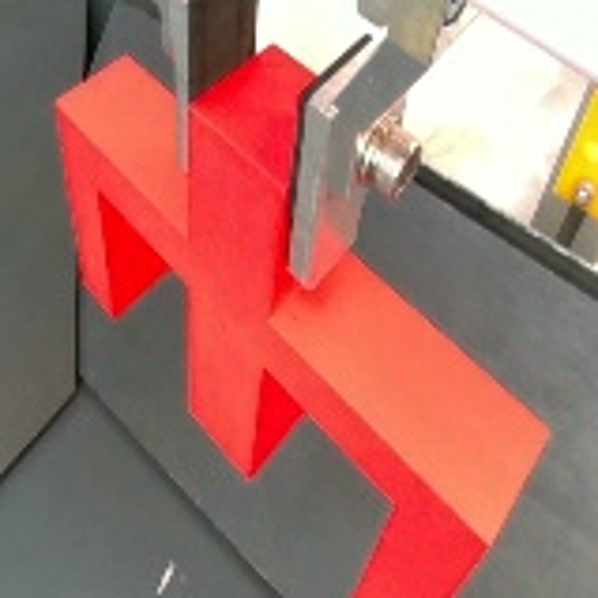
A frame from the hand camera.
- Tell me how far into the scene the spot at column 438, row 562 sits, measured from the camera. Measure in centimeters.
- approximately 14.7 cm
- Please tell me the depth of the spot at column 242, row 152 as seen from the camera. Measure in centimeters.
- approximately 13.4 cm
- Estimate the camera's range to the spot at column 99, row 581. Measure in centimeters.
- approximately 35.3 cm
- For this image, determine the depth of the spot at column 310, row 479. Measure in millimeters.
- approximately 354 mm
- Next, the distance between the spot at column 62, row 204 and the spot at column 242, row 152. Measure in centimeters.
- approximately 31.9 cm
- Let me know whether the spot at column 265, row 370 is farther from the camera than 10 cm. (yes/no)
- yes
